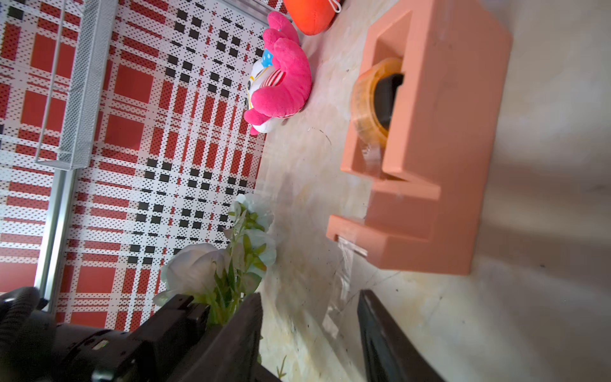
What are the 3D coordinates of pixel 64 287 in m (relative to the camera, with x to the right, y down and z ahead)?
(-0.616, 0.235, 0.539)

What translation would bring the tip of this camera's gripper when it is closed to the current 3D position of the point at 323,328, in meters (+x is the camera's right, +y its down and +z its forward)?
(0.014, 0.074, 0.108)

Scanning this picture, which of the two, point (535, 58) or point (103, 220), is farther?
point (103, 220)

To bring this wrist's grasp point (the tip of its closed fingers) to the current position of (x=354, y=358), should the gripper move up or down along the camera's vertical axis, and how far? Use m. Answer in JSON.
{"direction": "down", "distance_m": 0.069}

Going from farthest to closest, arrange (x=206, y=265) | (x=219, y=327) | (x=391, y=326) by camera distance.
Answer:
(x=206, y=265), (x=219, y=327), (x=391, y=326)

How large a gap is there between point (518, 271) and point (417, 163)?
0.060 m

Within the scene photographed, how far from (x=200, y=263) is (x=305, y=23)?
13.06 inches

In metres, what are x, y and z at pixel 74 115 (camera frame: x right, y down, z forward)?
(-0.518, -0.150, 0.473)

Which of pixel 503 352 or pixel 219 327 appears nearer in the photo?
pixel 503 352

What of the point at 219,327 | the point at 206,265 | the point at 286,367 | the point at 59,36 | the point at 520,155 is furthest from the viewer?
the point at 59,36

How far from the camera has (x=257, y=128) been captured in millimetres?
431

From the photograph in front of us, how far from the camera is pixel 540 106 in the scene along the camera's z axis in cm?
9.1

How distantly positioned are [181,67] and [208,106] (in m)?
0.109

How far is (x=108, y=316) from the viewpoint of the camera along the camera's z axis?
58.4 centimetres

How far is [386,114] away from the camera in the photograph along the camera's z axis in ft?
0.317

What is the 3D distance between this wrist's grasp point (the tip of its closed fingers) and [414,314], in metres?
0.071

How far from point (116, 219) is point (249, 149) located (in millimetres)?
394

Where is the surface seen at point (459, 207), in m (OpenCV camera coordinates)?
(0.068, 0.008, 0.096)

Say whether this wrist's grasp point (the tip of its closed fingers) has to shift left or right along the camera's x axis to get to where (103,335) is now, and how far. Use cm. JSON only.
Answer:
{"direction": "left", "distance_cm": 15.1}

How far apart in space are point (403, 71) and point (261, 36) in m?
0.704

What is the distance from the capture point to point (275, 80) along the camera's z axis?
33.7 cm

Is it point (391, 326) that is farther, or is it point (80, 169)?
point (80, 169)

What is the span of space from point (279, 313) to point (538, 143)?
0.311 meters

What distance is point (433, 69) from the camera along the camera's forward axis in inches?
3.39

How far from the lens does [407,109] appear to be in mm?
85

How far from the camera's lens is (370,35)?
0.120 m

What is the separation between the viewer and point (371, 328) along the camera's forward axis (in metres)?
0.081
